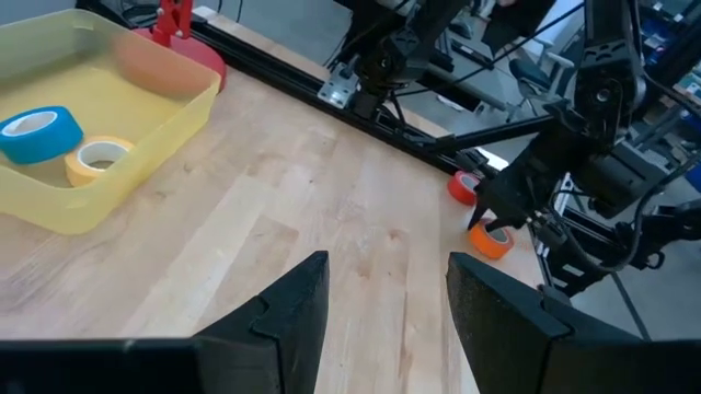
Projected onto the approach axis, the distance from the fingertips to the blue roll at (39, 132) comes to 8 in.
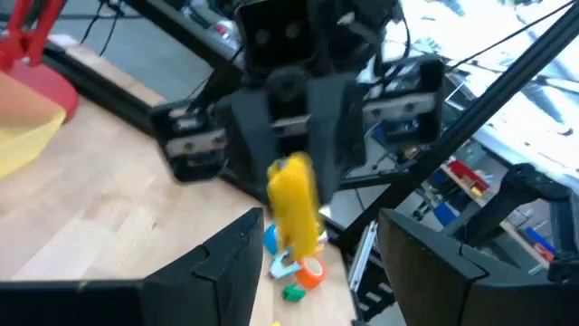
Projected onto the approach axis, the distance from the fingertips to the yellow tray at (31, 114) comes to 10 in.
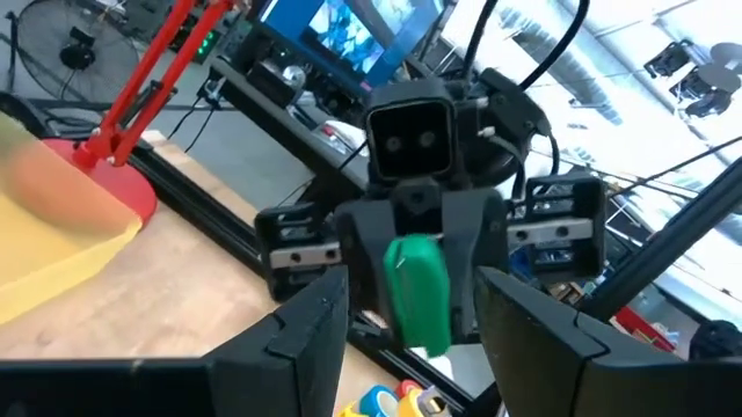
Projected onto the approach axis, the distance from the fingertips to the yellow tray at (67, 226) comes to 10 in.
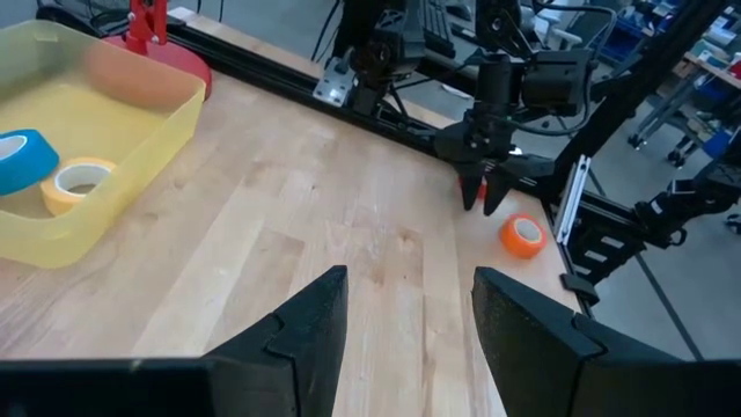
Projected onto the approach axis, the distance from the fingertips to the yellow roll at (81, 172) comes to 9 in.
